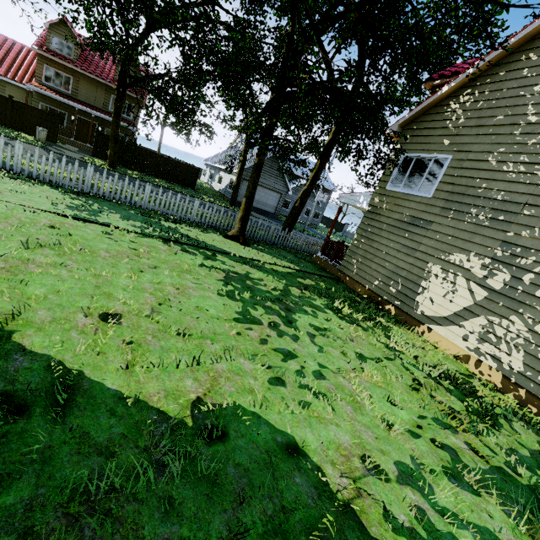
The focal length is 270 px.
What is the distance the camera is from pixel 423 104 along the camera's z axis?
9578 mm

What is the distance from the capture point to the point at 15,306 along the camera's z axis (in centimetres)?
336

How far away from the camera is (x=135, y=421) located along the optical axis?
8.36ft

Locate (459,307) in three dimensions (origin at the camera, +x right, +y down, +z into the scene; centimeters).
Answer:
(537, 107, 766)

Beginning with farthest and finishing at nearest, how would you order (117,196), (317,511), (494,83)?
(117,196) > (494,83) > (317,511)

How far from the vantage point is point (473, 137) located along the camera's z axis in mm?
8180

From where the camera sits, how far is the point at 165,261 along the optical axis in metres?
6.51

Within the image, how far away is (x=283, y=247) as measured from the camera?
1462cm

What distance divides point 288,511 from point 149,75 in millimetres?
26204

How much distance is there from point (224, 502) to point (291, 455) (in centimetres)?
87

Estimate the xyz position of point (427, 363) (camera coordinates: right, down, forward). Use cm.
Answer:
(380, 225, 652)

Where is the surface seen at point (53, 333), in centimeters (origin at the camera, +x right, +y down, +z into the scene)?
(-256, 75, 319)

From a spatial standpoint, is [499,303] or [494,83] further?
[494,83]

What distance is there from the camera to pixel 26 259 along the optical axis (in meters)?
4.41

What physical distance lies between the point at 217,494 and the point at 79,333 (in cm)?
246

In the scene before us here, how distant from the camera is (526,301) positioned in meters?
6.46

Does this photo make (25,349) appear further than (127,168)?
No

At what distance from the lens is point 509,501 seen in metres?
3.30

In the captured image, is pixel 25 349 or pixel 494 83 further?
pixel 494 83

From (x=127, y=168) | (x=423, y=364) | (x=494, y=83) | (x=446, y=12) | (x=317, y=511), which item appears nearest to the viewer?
(x=317, y=511)

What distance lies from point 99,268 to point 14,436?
3.45 m

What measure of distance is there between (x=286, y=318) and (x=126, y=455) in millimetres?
4073

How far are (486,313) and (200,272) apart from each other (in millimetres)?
7506
